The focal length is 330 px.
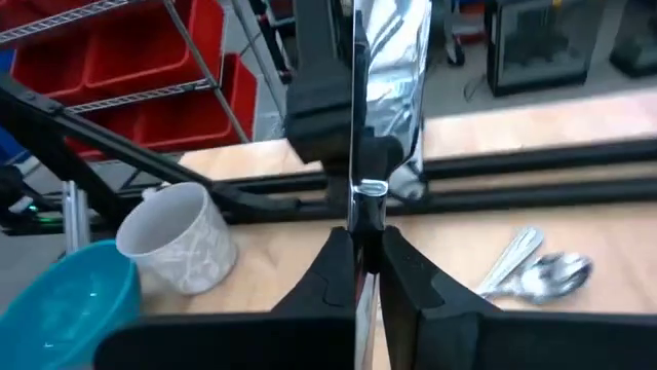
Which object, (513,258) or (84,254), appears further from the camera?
(84,254)

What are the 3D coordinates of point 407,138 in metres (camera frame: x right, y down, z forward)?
(0.022, -0.013, 0.093)

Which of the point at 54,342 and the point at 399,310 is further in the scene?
the point at 54,342

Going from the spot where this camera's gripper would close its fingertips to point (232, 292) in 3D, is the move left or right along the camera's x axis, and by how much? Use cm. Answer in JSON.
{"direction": "left", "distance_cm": 11.8}

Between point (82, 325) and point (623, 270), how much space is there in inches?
21.57

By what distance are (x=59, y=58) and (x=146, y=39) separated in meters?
0.48

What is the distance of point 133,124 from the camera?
5.265 feet

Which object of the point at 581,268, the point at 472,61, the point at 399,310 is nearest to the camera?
the point at 399,310

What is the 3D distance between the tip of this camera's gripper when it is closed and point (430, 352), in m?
0.06

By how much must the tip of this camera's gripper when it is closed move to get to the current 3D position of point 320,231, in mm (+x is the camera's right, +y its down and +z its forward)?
(-21, 36, 289)

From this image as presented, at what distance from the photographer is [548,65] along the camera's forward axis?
1689 mm

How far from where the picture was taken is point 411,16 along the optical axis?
84 millimetres

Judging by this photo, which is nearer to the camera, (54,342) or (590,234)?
(590,234)

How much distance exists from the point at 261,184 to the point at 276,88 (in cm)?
166.3

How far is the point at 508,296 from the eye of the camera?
0.28m

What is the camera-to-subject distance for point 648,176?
1.037ft

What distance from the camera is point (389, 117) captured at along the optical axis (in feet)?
0.30

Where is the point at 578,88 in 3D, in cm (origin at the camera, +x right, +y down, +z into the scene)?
(125.4, -48.9, 165.0)

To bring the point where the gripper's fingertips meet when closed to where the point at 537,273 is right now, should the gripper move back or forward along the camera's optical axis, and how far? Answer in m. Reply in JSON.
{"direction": "forward", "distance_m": 0.179}

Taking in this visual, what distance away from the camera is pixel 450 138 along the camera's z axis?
1.482 feet

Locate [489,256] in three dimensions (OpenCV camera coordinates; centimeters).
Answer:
(15.3, 6.7, 31.6)

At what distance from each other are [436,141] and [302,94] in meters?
0.23

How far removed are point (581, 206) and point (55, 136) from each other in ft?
1.95

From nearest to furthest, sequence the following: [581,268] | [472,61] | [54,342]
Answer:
[581,268]
[54,342]
[472,61]

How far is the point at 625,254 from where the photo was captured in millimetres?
283

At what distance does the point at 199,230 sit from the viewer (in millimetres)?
335
